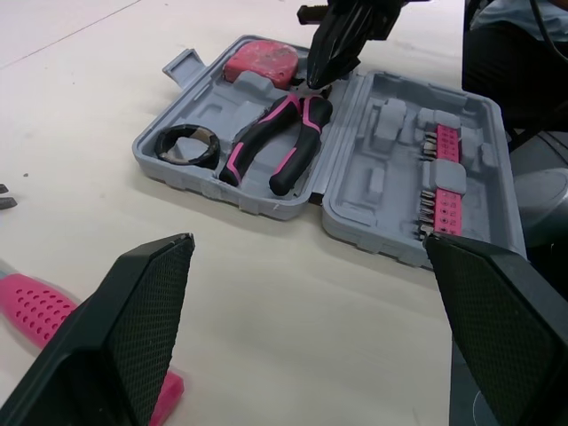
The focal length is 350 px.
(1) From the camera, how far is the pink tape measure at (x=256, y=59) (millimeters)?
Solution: Seen from the camera, the pink tape measure at (x=256, y=59) lies at a depth of 318 millimetres.
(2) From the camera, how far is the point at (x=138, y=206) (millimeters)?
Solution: Seen from the camera, the point at (x=138, y=206) lies at a depth of 222 millimetres.
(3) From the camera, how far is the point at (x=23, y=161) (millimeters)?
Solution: Seen from the camera, the point at (x=23, y=161) lies at a depth of 239 millimetres.
